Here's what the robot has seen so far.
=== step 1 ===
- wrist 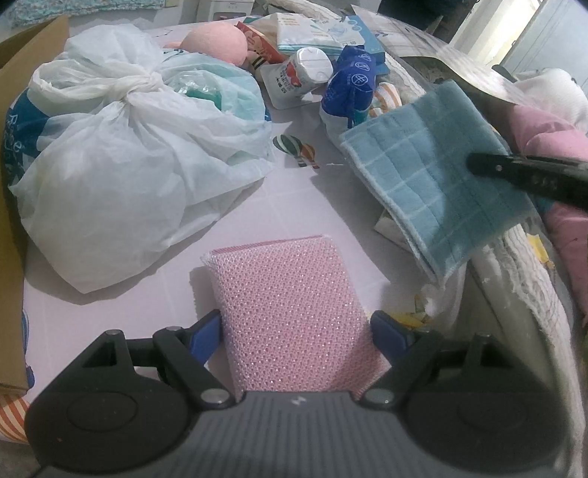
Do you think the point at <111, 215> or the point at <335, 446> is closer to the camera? point at <335, 446>
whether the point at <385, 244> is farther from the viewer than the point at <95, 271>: yes
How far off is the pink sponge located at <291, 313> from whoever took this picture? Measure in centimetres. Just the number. 13.5
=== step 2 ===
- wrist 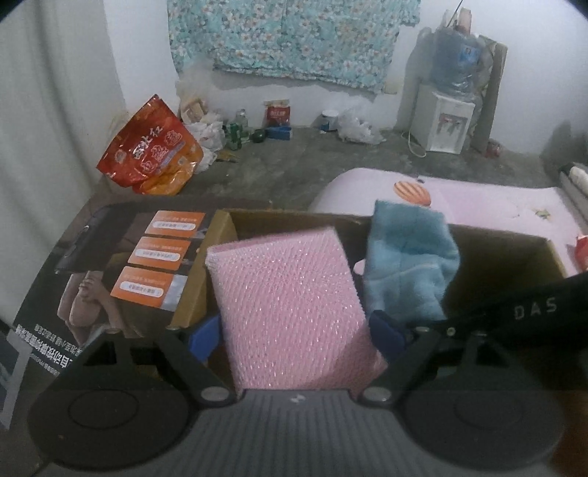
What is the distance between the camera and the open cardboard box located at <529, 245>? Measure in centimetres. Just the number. 18.1
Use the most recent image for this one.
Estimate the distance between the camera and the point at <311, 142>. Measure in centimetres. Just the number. 142.4
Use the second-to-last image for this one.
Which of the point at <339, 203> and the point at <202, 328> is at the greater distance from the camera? point at <339, 203>
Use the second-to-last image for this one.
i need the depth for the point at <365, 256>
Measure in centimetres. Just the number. 21.6
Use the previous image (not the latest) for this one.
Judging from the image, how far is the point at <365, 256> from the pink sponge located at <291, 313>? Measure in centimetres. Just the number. 10.2
